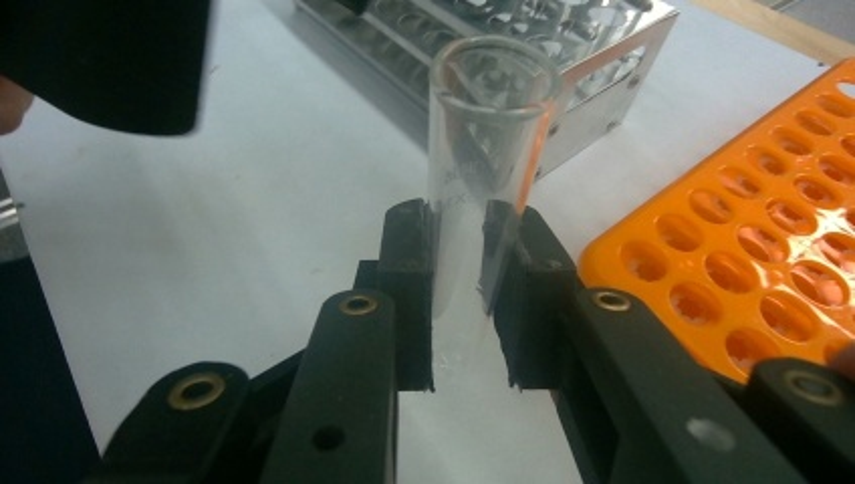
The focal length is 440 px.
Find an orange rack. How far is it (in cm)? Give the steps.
Pixel: (730, 253)
Edge pixels: (710, 158), (845, 344)
Span in pixels = sqrt((845 - 710)^2 + (344 - 158)^2) = 230 px
Physical span ≈ 8.6 cm
Distance = focal length * physical span / span in pixels = 440 * 8.6 / 230 = 16.5 cm
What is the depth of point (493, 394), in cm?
18.0
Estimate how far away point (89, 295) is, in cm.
20.0
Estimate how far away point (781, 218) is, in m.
0.177
